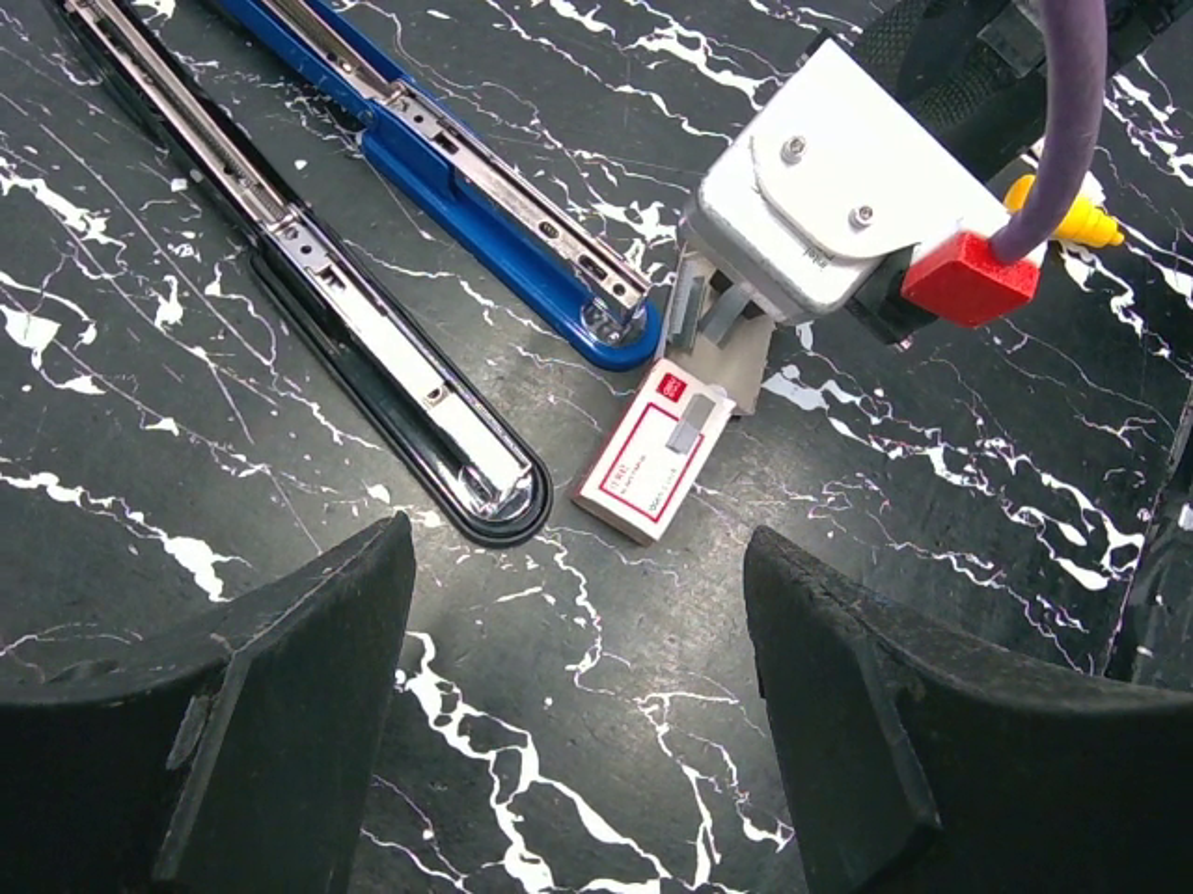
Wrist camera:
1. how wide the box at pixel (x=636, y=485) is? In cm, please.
I'd say 3.6 cm.
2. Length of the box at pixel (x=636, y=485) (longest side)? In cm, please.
I'd put the box at pixel (x=636, y=485) at 6.9 cm.
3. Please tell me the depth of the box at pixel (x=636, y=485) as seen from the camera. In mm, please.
Estimated at 283 mm.
